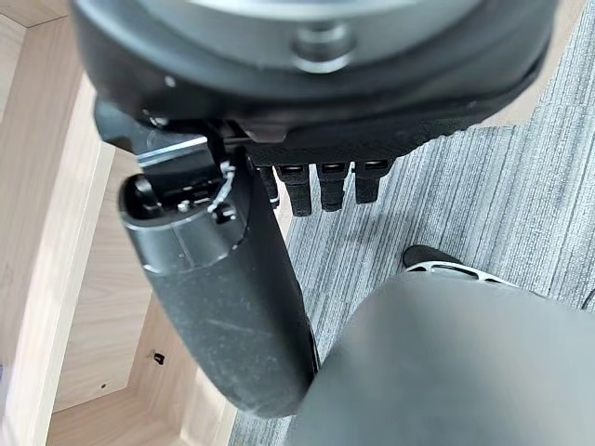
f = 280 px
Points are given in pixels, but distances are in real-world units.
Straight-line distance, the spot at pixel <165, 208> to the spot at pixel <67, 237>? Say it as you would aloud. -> thirty-seven centimetres
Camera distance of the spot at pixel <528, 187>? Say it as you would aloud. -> fifty centimetres
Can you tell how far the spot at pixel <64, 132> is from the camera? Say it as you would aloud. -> thirty-seven centimetres
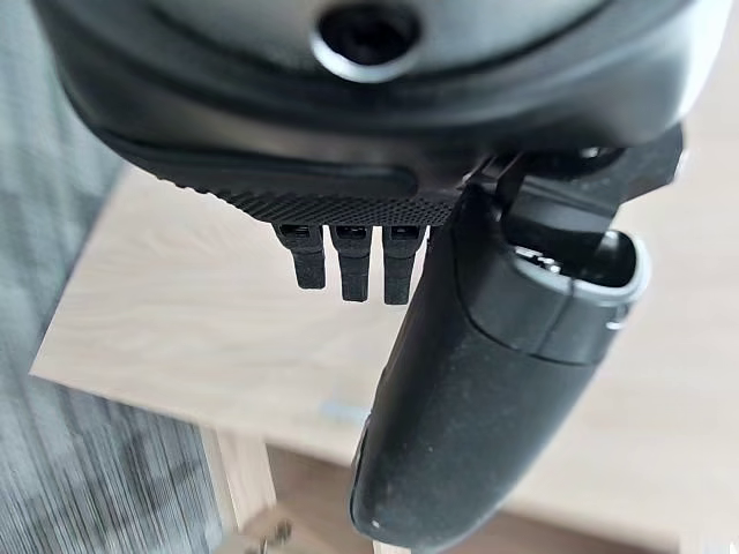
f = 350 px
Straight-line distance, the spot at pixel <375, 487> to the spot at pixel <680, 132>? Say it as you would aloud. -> nine centimetres
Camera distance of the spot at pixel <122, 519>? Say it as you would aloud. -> seventy centimetres
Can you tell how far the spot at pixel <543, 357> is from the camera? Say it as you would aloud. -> six centimetres
